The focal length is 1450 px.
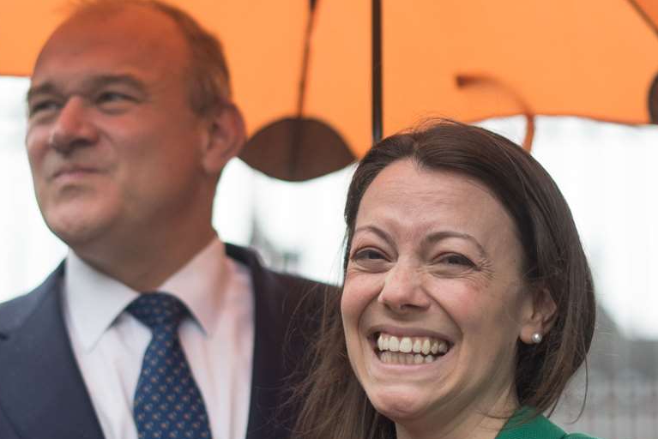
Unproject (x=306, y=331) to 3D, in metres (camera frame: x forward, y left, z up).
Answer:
(3.33, 0.05, -0.25)

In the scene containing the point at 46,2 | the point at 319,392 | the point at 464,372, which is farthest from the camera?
the point at 46,2

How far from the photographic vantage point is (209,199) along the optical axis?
11.4 ft

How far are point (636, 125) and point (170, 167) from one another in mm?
1185

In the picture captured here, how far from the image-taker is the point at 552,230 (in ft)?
8.26

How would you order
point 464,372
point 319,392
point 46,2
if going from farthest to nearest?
1. point 46,2
2. point 319,392
3. point 464,372

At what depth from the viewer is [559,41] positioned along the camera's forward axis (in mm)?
3627

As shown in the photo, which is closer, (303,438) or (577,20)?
(303,438)

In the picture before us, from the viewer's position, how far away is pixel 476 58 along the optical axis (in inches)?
148

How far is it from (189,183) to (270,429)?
0.63 meters

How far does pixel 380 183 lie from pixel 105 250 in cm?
91

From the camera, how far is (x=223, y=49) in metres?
3.79

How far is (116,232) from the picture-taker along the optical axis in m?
3.22

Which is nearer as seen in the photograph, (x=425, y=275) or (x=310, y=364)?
(x=425, y=275)

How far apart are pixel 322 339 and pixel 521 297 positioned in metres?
0.53

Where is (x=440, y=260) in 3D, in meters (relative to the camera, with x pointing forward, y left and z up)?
(2.44, -0.19, -0.07)

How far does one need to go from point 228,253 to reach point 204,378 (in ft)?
1.53

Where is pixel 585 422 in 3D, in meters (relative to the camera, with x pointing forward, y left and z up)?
(10.72, -1.88, -1.49)

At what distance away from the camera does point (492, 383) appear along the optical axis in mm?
2468

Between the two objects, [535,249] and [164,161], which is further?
[164,161]

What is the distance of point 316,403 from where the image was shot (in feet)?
9.33

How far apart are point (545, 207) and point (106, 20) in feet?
4.48

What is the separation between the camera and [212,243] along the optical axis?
3.45 meters
